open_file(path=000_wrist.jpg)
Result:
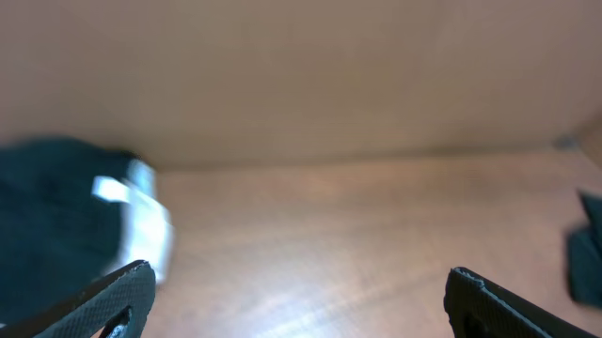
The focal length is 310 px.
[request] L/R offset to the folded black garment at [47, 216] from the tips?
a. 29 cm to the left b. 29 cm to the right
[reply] a
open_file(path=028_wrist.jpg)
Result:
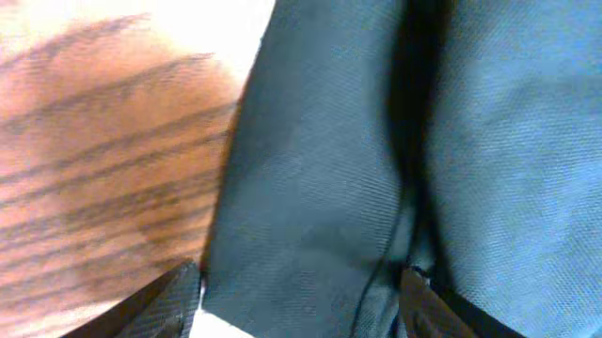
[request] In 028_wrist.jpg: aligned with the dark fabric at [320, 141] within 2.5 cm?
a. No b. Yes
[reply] a
